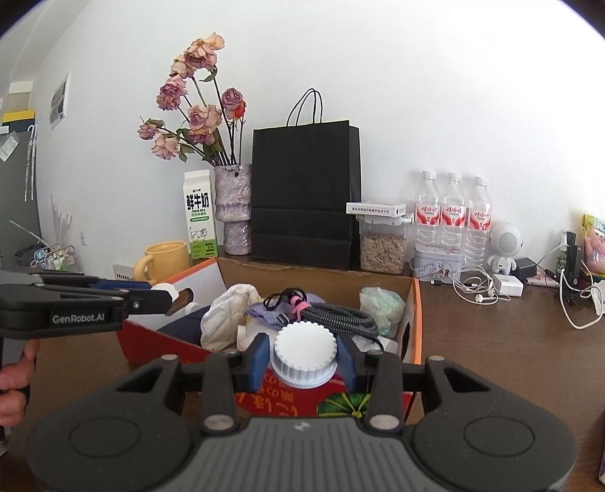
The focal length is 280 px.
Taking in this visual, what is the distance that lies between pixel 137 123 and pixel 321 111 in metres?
0.795

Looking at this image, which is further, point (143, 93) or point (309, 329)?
point (143, 93)

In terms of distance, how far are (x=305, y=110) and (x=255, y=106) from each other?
16.0 cm

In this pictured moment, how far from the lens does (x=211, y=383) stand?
7.2cm

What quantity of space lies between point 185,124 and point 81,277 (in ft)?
2.646

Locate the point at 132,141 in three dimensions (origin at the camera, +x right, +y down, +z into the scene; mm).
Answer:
(-709, -548, 916)

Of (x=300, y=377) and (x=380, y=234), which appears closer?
(x=300, y=377)

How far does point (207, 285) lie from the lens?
43.3 cm

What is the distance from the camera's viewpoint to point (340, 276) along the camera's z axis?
0.391m

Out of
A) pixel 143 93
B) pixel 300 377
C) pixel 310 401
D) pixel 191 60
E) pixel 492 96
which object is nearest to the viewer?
pixel 300 377

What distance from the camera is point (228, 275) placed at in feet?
1.519

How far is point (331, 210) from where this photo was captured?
59.0cm

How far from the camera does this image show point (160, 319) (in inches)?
13.28

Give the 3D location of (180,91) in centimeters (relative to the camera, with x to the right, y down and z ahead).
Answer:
(-28.0, -41.7, 49.9)

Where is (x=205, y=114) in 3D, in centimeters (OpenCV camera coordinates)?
(-21.9, -35.4, 53.0)

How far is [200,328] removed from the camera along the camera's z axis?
12.18 inches

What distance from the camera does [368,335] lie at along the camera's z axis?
25.9 cm

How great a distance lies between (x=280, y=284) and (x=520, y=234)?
0.575 meters

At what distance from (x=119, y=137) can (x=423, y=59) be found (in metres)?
1.197

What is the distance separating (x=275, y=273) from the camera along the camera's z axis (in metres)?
0.428

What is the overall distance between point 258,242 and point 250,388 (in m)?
0.619

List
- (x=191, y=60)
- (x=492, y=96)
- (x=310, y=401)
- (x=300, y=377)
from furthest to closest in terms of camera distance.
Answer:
(x=492, y=96)
(x=191, y=60)
(x=310, y=401)
(x=300, y=377)

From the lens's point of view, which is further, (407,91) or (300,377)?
(407,91)
